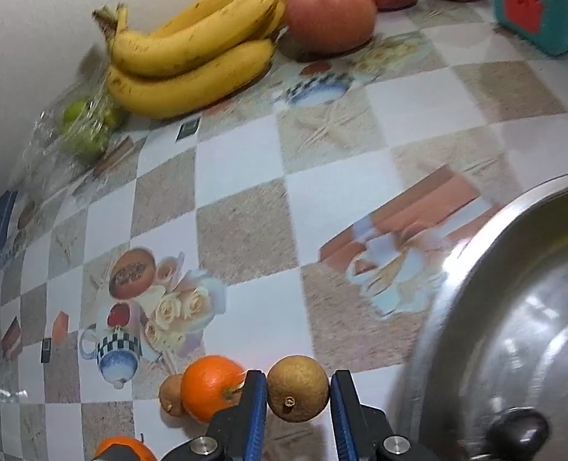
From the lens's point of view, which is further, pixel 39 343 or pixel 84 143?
pixel 84 143

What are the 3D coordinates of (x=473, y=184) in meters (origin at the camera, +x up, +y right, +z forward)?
(0.029, 0.103, 0.169)

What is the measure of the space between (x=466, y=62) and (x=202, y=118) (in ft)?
0.71

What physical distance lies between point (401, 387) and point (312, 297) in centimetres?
6.5

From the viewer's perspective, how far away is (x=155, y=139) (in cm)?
30.1

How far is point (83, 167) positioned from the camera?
13.77 inches

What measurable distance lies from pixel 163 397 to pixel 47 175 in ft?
1.15

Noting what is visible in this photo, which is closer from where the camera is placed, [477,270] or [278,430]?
[477,270]

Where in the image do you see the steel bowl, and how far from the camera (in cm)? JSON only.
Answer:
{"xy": [465, 289], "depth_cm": 12.2}

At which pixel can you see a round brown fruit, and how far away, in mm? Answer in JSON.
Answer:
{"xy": [297, 388], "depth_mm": 112}

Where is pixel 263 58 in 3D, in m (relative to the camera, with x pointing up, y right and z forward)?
(0.144, -0.017, 0.259)

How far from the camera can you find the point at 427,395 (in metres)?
0.11

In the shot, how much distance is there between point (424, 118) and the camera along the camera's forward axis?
0.649 ft

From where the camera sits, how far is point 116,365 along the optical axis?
0.21 m

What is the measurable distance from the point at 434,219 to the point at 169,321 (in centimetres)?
17.1

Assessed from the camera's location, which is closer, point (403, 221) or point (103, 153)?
point (403, 221)

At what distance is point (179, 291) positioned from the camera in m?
0.21

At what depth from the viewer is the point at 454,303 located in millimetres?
121

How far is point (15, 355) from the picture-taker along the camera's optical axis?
280 mm
